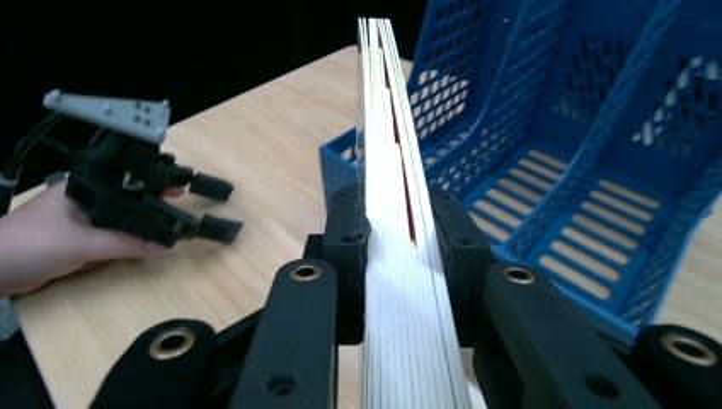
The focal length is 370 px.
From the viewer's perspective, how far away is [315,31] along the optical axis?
4.578 ft

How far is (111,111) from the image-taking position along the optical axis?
0.864 ft

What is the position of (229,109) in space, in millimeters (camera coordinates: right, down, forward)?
(-190, -136, 534)

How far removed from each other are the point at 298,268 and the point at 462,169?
0.963 feet

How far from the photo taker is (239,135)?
48.8 cm

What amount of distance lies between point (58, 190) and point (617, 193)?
1.712 feet

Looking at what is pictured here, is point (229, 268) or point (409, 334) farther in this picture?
point (229, 268)

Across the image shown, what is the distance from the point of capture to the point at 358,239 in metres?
0.08

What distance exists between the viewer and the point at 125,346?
288mm

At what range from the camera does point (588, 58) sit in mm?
359

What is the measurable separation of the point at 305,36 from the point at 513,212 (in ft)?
4.07

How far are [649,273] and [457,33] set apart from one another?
10.88 inches

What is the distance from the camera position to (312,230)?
0.36 metres

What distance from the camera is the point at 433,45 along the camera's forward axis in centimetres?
35.6

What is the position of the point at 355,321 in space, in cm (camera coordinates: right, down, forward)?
(-0.1, 2.6, 8.3)

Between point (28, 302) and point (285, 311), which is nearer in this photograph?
point (285, 311)

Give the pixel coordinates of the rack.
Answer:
(588, 171)
